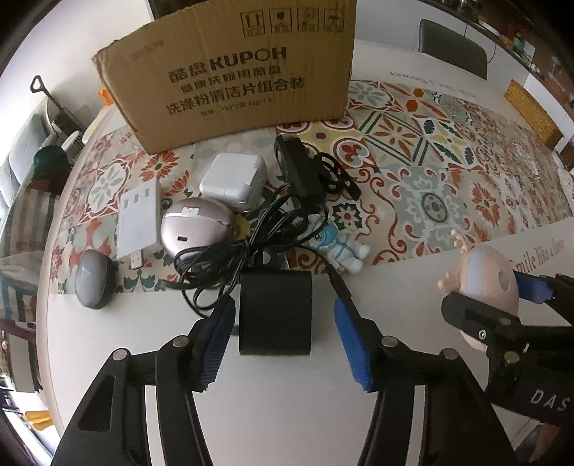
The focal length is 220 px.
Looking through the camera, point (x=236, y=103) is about 17.5 cm away.
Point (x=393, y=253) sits 15.6 cm from the camera.
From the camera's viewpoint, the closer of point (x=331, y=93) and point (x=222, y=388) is point (x=222, y=388).
